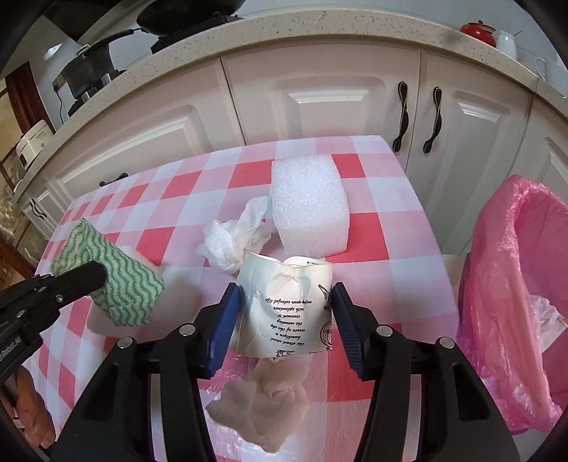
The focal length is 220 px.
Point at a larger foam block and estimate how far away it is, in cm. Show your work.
Pixel: (310, 210)
Opposite edges: (272, 212), (347, 203)
Span in pixels = √((347 − 272)² + (212 − 203)²) = 76 px
Real span ≈ 5.1 cm
Distance = focal length × real span ÷ span in pixels = 220 × 5.1 ÷ 76 = 14.8 cm
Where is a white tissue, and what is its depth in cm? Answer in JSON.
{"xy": [229, 242], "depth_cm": 15.7}
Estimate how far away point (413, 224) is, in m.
0.191
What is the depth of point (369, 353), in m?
0.067
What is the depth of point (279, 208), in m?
0.148
